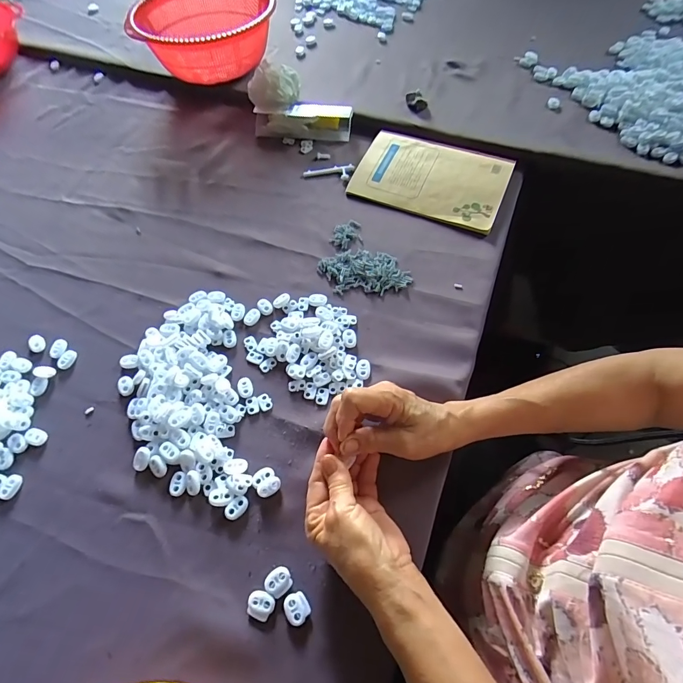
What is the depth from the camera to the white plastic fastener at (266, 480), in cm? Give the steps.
Opposite edges: (258, 470), (274, 494)
True span parallel to the image plane ≈ 2.8 cm
Span in pixels = sqrt((274 - 258)^2 + (494 - 470)^2) = 29 px
Focal length ≈ 390 px
Depth = focal length * true span / span in pixels = 390 * 2.8 / 29 = 37.7 cm
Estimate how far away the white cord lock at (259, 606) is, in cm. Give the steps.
Opposite edges: (261, 590), (261, 622)
True span parallel to the image plane ≈ 2.7 cm
Span in pixels = 622 - 590 = 32 px
Depth = focal length * true span / span in pixels = 390 * 2.7 / 32 = 32.9 cm
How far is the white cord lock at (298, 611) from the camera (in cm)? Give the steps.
Opposite edges: (289, 593), (302, 625)
True span parallel to the image plane ≈ 2.8 cm
Span in pixels = sqrt((302 - 289)^2 + (625 - 593)^2) = 35 px
Depth = focal length * true span / span in pixels = 390 * 2.8 / 35 = 31.2 cm
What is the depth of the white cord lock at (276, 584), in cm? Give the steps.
Opposite edges: (289, 570), (267, 593)
True span parallel to the image plane ≈ 2.7 cm
Span in pixels = sqrt((289 - 267)^2 + (593 - 570)^2) = 32 px
Depth = focal length * true span / span in pixels = 390 * 2.7 / 32 = 32.9 cm
